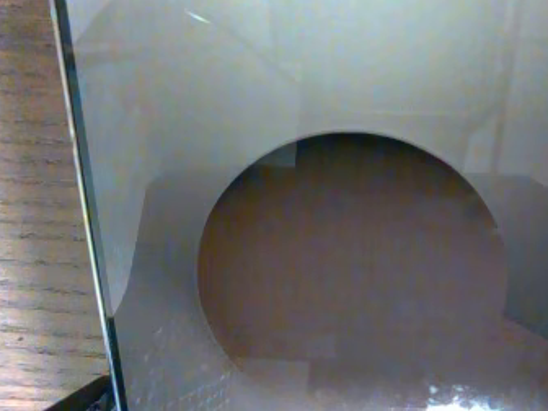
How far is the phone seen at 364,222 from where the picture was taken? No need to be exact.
81mm

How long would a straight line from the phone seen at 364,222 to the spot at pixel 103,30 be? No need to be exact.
46mm

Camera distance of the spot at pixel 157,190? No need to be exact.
84mm

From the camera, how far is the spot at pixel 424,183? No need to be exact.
77mm

